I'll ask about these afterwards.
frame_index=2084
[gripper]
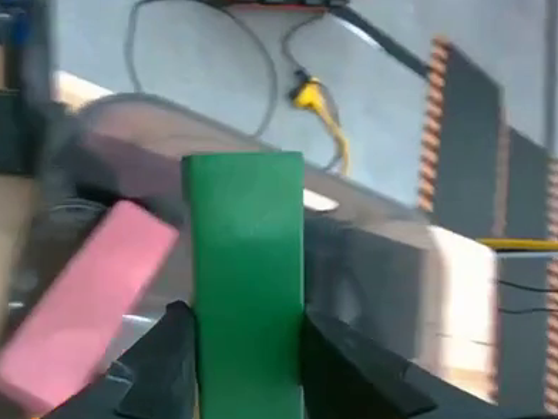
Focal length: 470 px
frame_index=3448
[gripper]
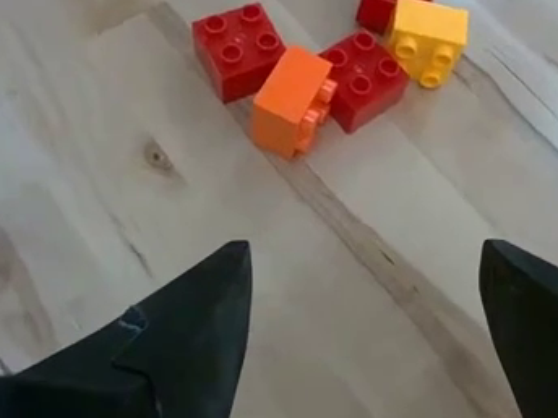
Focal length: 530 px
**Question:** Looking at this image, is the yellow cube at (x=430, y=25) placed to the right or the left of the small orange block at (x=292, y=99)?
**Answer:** right

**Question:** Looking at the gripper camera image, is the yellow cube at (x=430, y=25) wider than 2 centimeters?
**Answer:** yes

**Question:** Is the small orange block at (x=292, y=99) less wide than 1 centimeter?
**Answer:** no

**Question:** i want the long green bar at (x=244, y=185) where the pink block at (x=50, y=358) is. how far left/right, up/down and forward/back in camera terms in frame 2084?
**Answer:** left: 5.5 centimeters, down: 4.5 centimeters, forward: 4.6 centimeters

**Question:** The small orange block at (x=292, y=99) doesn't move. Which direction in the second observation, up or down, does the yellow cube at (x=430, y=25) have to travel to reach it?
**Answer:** down

